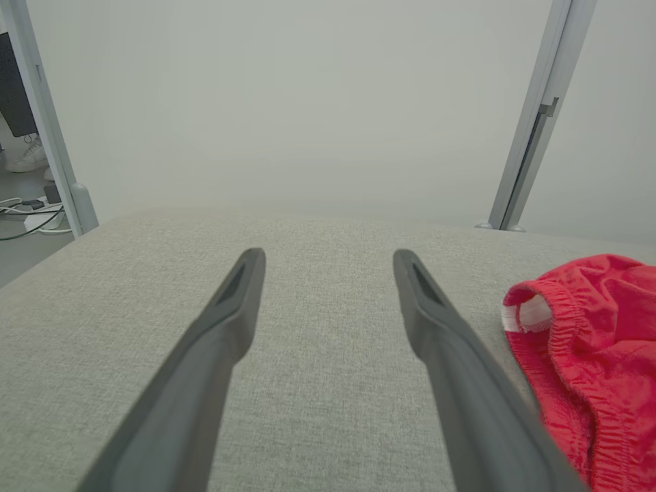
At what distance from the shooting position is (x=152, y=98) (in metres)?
0.68

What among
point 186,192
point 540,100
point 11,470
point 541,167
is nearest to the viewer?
point 11,470

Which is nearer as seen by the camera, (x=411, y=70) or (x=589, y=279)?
(x=589, y=279)

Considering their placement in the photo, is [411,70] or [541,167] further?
[541,167]

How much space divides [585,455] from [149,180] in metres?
0.86

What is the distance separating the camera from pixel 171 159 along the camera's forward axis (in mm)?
744

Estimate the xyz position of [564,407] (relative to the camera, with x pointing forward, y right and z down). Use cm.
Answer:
(18.5, 13.6, 9.3)

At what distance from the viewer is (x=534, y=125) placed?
607 millimetres

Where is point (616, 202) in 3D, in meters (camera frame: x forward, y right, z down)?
(0.641, 0.587, -0.088)

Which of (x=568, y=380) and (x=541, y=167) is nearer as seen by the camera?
(x=568, y=380)

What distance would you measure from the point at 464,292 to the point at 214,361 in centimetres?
26.4

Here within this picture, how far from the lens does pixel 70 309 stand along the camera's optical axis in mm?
275

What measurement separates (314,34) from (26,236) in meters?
1.13

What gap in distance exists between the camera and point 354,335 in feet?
0.81

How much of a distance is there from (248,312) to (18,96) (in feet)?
6.22

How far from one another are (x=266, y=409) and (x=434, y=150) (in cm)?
58.3

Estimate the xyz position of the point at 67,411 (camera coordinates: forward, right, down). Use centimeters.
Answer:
(20.0, -15.6, 9.9)

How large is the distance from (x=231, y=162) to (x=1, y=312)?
0.51m

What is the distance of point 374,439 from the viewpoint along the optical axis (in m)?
0.19

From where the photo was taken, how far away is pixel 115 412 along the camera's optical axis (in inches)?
7.85

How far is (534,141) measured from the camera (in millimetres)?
621

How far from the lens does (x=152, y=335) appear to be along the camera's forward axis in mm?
249

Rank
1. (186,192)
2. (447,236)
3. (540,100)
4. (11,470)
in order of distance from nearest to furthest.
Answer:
(11,470) < (447,236) < (540,100) < (186,192)
